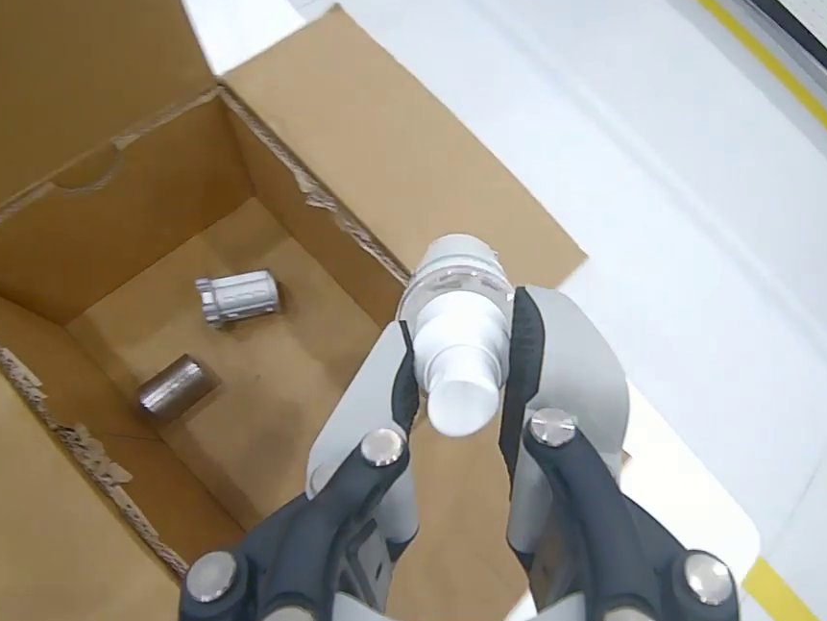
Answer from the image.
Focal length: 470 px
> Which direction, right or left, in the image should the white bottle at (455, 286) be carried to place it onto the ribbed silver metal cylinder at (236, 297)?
left
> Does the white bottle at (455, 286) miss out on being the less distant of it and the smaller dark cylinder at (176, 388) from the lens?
no
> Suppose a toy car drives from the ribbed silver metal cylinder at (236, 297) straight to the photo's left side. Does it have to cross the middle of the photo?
no
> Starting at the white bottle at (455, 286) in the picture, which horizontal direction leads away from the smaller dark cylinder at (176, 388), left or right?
right
